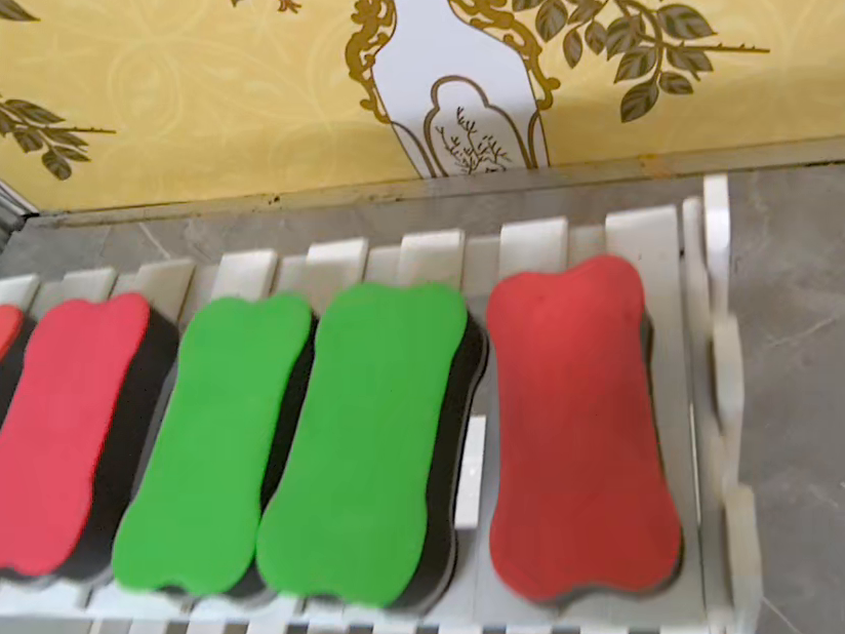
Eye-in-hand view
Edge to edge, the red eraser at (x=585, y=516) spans 3.4 centimeters.
